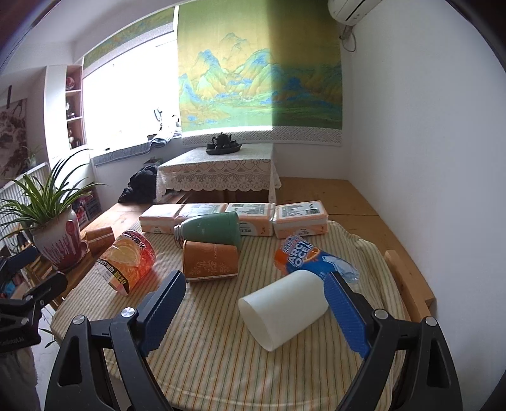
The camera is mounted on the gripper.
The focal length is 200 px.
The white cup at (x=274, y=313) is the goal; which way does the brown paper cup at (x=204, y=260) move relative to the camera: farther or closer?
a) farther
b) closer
b
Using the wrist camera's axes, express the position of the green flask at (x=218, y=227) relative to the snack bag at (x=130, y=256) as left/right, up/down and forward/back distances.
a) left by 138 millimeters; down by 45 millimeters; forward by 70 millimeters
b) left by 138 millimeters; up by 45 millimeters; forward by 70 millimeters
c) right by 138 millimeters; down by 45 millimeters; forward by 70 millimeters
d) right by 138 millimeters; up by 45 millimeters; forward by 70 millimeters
d
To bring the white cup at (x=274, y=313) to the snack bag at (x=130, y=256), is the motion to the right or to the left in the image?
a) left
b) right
a
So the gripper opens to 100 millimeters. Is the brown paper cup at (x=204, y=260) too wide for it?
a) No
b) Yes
a
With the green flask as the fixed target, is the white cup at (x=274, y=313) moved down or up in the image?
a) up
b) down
a
